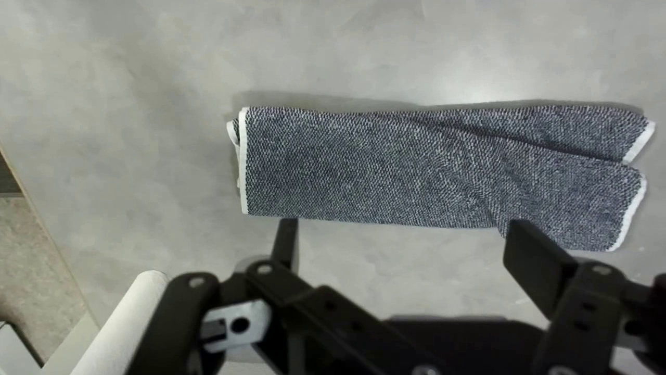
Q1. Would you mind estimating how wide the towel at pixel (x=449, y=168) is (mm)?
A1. 133 mm

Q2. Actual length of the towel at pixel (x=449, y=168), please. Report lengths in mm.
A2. 420 mm

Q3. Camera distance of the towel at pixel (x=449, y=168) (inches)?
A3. 15.2 in

